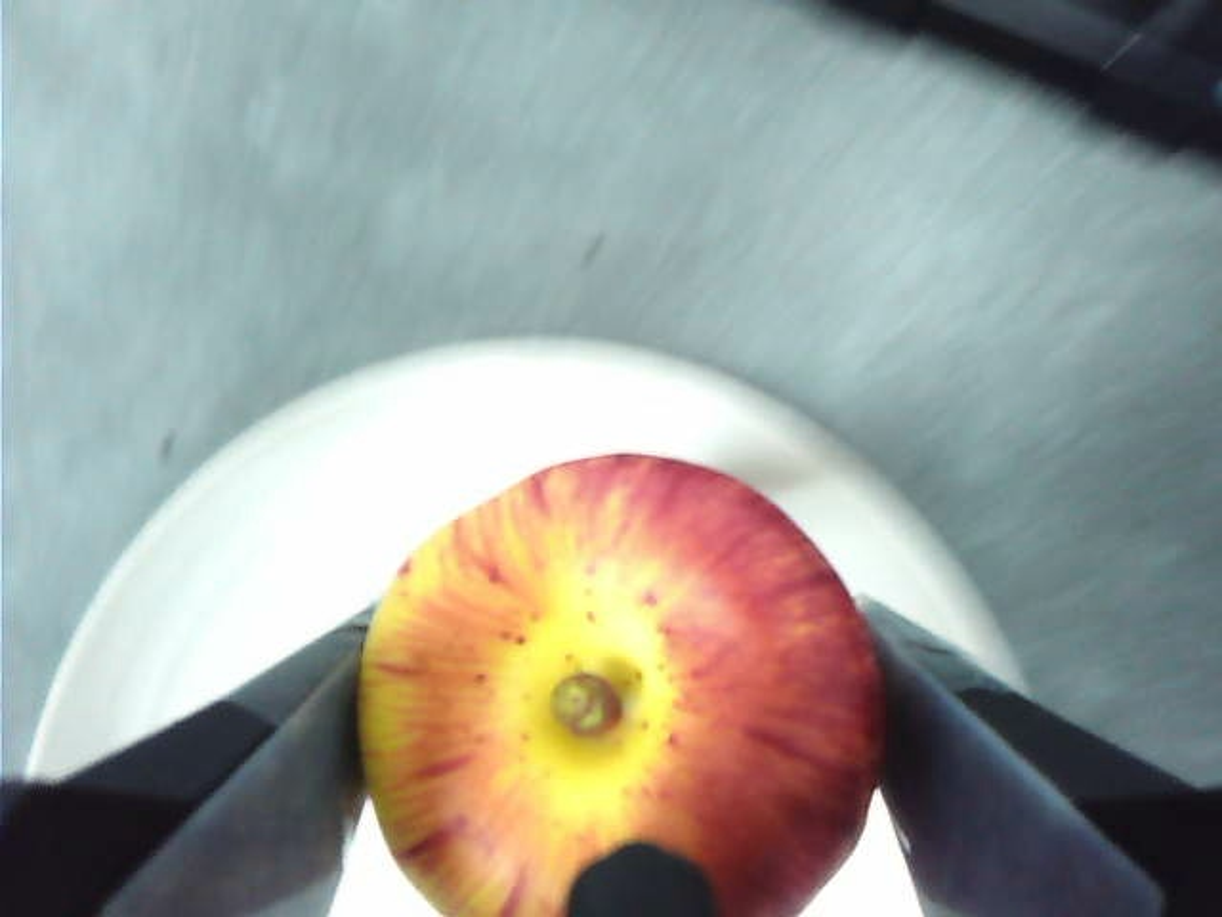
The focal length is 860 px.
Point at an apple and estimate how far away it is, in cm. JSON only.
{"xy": [621, 658], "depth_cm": 9.4}
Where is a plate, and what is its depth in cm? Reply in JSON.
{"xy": [294, 526], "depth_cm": 21.1}
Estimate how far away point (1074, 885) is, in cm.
8.0
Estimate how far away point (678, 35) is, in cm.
23.4
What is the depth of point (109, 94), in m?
0.25
